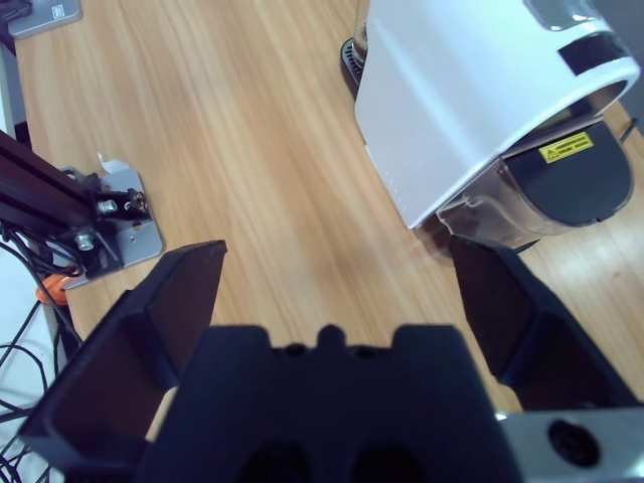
The spot at pixel (453, 102) sits 225 mm from the camera.
The distance between the lens and the spot at pixel (126, 88) is 373 mm.
Measured point to point, the spot at pixel (126, 88) and the spot at pixel (532, 148) are 455 mm apart.
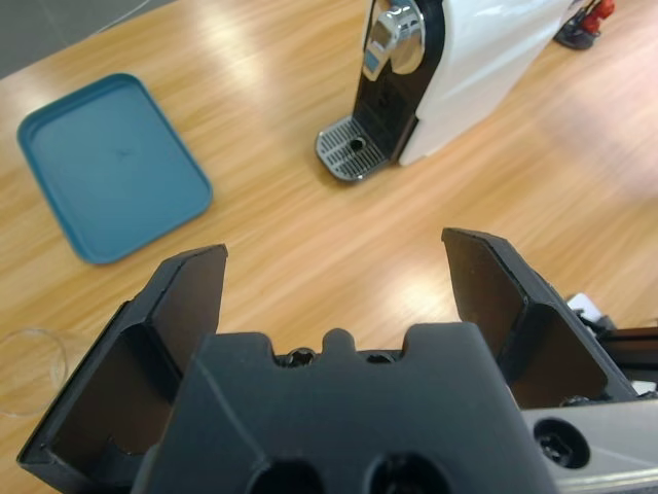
The spot at pixel (511, 240) sits 416 mm from the camera.
The distance between the lens and the spot at pixel (192, 64) is 432 mm.
Measured point to point, the spot at pixel (192, 64) and the spot at pixel (52, 230) are 288 mm apart.
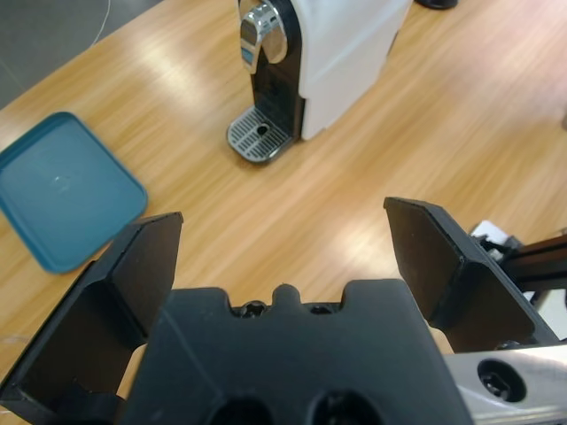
The spot at pixel (382, 195) sits 399 mm from the camera.
The distance between the lens and the spot at pixel (549, 176) is 413 mm.
Measured point to point, the spot at pixel (374, 37) and the spot at pixel (204, 37) are 317 mm apart.
